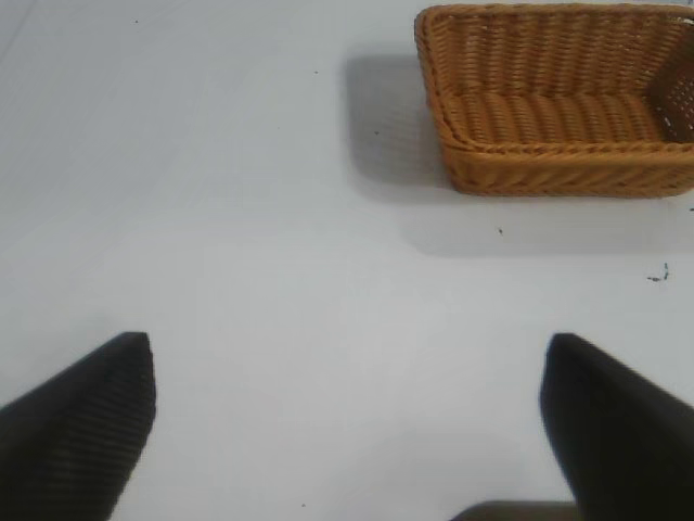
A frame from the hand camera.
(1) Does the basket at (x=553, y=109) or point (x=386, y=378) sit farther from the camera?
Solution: The basket at (x=553, y=109)
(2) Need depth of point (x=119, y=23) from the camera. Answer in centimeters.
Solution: 53.3 cm
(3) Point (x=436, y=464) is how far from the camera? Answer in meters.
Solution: 0.320 m
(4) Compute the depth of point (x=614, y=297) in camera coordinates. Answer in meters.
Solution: 0.394 m
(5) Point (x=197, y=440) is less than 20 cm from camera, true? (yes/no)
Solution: No
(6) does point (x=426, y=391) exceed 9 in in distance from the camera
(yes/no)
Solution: Yes
